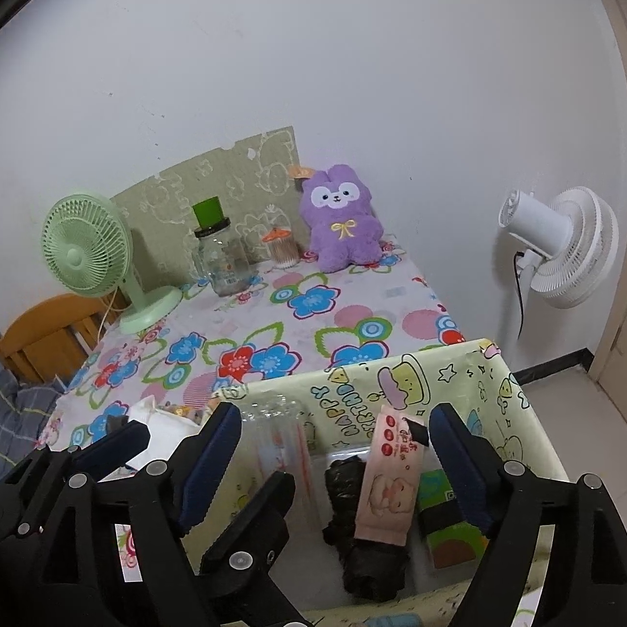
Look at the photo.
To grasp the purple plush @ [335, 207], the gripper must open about 0.117 meters.
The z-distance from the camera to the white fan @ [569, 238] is 0.451 meters.
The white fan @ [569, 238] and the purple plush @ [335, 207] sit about 0.484 meters from each other.
